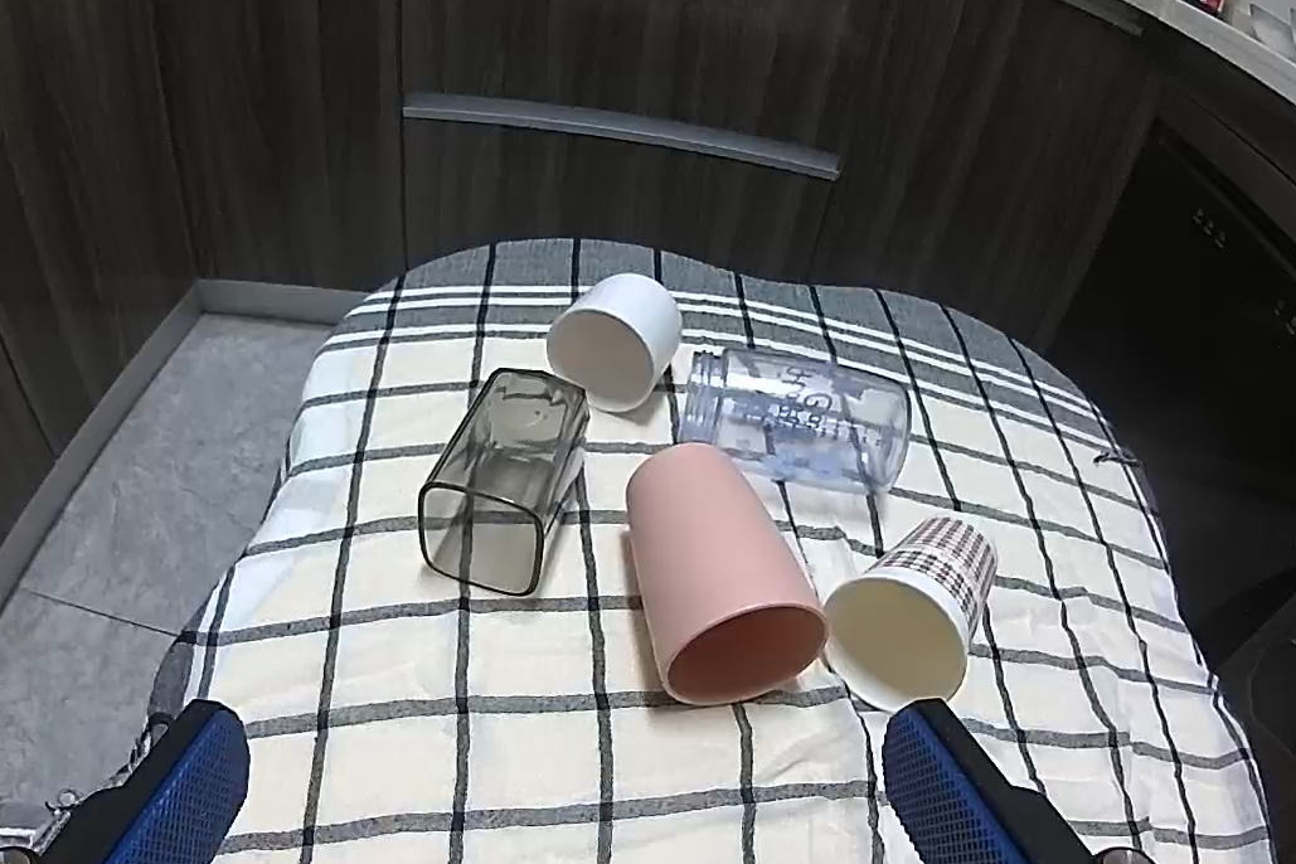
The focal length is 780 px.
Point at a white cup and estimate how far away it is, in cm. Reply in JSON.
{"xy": [615, 357], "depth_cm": 43.5}
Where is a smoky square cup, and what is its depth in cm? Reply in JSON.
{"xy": [505, 483], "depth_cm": 33.1}
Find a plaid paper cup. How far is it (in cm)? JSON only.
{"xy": [908, 616], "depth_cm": 31.0}
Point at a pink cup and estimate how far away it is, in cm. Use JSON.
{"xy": [721, 578], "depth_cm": 30.4}
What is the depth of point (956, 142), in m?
0.864
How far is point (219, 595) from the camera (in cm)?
35.2
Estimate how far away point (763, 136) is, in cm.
91.9
